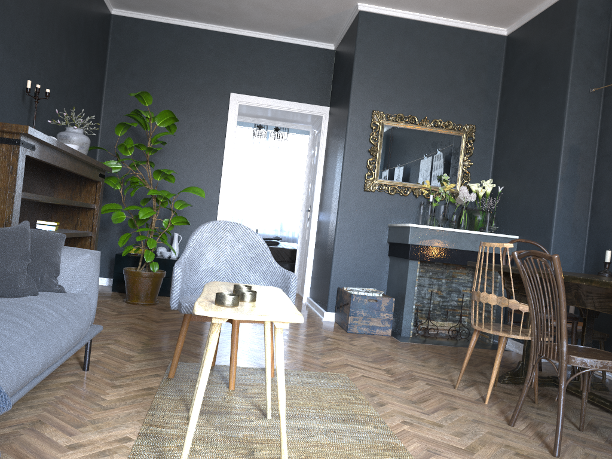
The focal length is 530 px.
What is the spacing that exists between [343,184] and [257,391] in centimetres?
282

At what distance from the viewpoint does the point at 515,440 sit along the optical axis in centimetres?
226

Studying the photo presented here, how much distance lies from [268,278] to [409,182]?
2606 millimetres

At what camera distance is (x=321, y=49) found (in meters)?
6.11

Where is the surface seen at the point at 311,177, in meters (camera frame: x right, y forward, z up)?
(0.07, 7.00, 0.79)

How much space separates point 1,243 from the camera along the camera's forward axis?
1995 millimetres

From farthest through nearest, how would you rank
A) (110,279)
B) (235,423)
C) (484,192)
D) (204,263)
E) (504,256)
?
(110,279) → (484,192) → (504,256) → (204,263) → (235,423)

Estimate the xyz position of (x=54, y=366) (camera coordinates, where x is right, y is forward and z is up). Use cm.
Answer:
(-90, 190, -46)

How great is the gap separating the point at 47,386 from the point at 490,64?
475 cm

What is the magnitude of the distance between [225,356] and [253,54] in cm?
396

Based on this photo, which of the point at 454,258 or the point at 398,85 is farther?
the point at 398,85

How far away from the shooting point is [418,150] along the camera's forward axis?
5099 millimetres

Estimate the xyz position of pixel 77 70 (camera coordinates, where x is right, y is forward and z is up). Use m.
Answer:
(-2.07, 4.81, 1.52)

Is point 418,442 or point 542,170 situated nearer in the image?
point 418,442

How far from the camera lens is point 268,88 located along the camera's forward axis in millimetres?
6032

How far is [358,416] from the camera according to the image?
235 cm

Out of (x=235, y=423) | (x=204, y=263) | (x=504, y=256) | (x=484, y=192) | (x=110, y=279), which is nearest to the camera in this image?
(x=235, y=423)

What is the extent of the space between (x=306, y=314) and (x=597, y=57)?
3.34 metres

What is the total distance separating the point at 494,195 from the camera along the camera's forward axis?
5131mm

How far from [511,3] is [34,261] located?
439 centimetres

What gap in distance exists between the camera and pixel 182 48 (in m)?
5.88

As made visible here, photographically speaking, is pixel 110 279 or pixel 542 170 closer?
pixel 542 170

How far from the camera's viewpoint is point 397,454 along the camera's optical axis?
6.45 feet
